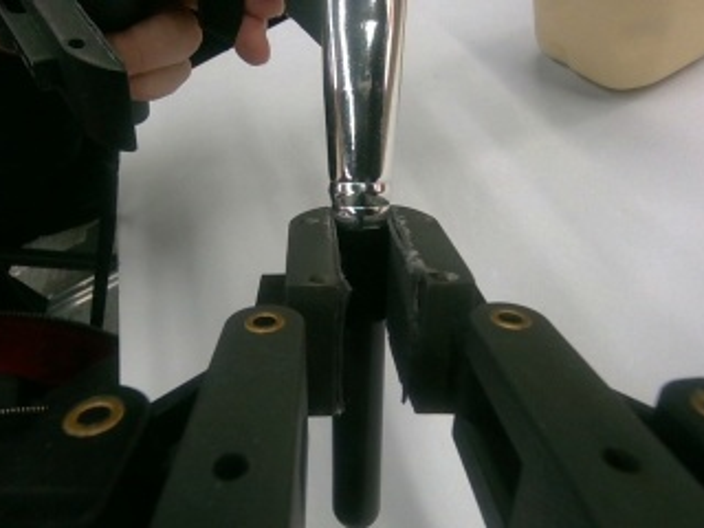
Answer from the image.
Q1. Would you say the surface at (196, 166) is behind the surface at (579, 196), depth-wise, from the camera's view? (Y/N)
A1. Y.

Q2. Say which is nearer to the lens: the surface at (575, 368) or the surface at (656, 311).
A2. The surface at (575, 368).

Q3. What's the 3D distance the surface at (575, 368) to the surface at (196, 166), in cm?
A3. 33.1 centimeters.

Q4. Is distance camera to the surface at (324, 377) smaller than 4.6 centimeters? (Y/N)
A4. N.

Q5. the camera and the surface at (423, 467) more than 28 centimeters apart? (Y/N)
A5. N.

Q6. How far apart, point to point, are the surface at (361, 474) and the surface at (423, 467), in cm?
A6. 9.6 centimeters.

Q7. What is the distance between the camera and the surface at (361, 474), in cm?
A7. 9.6 centimeters.

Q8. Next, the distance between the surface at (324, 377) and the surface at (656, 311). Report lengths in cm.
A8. 16.5 centimeters.

